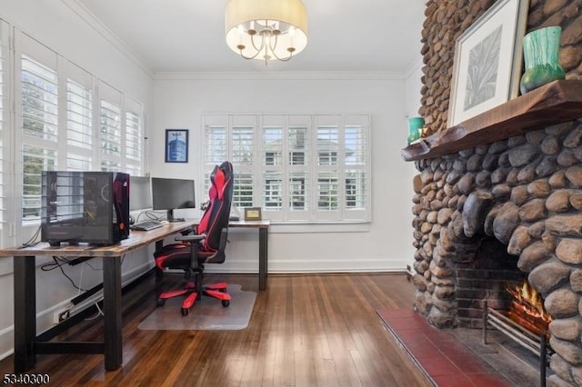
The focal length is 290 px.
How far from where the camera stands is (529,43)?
1266 mm

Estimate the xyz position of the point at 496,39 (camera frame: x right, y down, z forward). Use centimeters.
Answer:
(118, -88, 163)

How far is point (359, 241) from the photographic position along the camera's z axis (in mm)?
3922

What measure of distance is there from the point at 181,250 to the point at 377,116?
3003 millimetres

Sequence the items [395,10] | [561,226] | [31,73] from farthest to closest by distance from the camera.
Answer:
[395,10], [31,73], [561,226]

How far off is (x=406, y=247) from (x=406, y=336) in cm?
193

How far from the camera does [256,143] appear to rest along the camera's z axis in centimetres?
389

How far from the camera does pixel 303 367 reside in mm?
1845

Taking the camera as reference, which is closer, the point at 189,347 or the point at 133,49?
the point at 189,347

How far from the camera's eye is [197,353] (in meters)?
1.99

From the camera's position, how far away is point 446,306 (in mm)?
2211

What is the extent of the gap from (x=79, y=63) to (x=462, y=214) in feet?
11.0

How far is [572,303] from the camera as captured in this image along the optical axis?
46.9 inches

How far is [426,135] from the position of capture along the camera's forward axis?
91.4 inches

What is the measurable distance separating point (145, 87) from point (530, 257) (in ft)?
13.7

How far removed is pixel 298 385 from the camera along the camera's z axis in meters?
1.67

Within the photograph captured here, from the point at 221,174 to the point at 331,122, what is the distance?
1864mm

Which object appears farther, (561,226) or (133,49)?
(133,49)

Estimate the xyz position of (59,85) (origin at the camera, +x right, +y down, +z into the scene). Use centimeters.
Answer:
(-188, -87, 232)

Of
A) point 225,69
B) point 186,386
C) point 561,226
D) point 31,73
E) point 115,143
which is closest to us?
point 561,226

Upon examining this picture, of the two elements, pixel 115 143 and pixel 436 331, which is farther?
pixel 115 143

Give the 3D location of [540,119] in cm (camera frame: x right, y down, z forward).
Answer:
(105, -31, 120)

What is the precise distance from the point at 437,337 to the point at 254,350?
1.35 m
